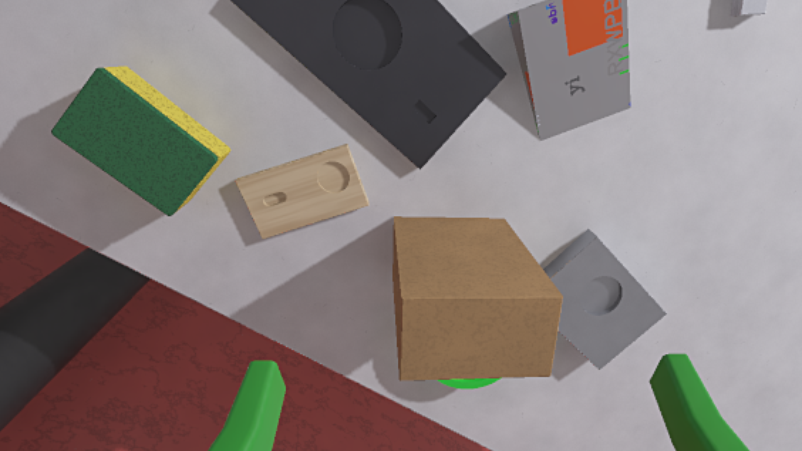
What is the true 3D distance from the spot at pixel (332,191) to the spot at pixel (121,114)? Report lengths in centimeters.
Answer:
14.3
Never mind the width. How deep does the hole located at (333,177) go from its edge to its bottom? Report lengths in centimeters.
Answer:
0.3
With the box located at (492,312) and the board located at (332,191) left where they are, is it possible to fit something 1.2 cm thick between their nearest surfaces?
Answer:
yes
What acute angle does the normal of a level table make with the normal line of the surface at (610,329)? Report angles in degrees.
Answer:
0
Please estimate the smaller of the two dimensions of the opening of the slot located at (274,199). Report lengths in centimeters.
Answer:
0.8
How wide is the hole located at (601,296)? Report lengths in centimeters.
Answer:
3.8
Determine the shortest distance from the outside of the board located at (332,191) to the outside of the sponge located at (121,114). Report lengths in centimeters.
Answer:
1.5
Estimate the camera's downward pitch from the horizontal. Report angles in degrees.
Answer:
71
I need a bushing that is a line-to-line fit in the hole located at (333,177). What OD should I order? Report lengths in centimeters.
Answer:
2.5
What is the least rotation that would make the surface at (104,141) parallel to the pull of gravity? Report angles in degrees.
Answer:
90
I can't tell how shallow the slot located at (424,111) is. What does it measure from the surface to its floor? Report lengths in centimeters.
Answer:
0.3
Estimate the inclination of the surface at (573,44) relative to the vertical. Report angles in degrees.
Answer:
72
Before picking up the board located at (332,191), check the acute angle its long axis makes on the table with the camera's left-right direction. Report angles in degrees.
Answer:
18
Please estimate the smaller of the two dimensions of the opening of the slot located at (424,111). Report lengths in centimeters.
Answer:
0.8
